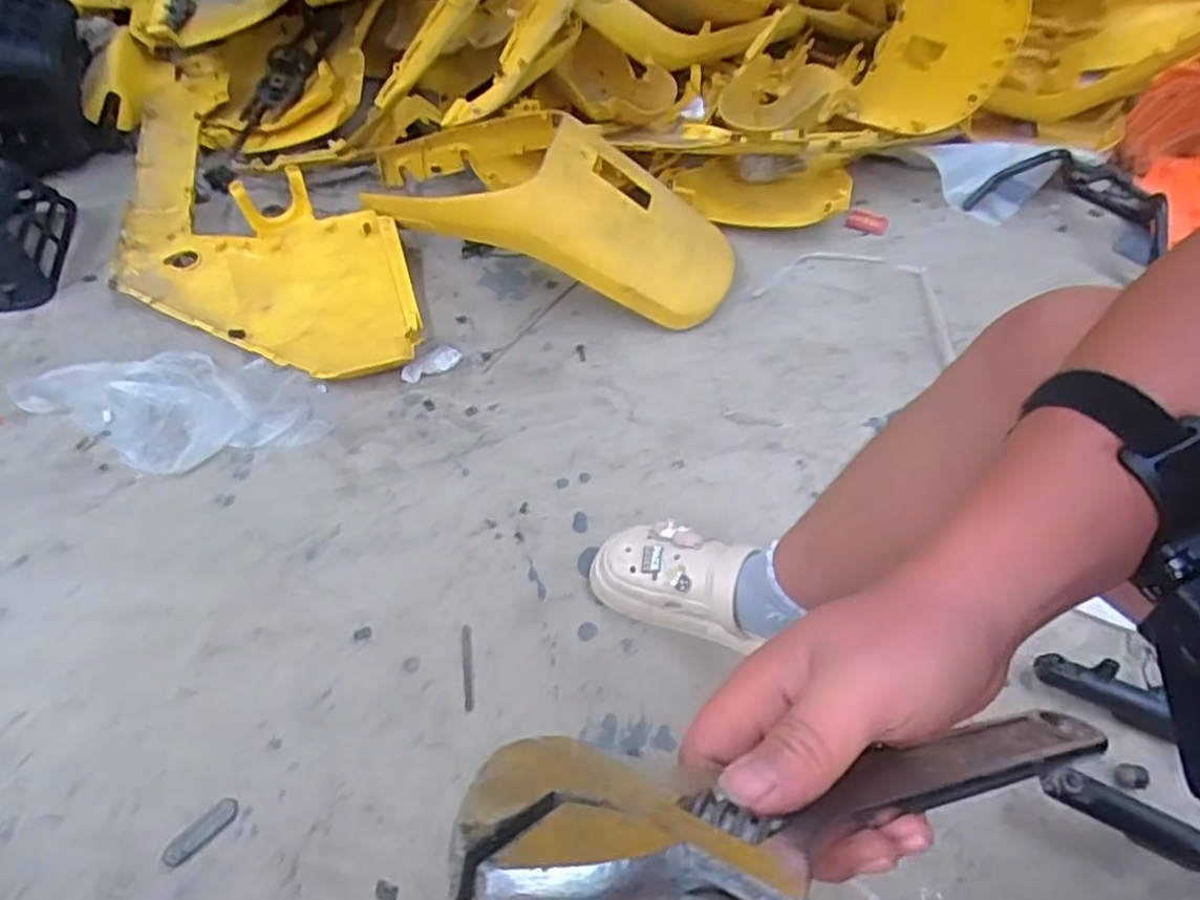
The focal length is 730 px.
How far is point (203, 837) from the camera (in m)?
0.69
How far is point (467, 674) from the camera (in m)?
0.80
